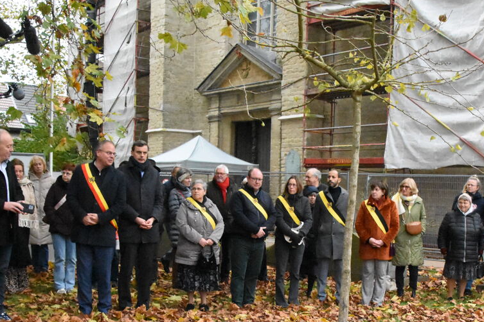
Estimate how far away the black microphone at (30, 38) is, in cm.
612.5
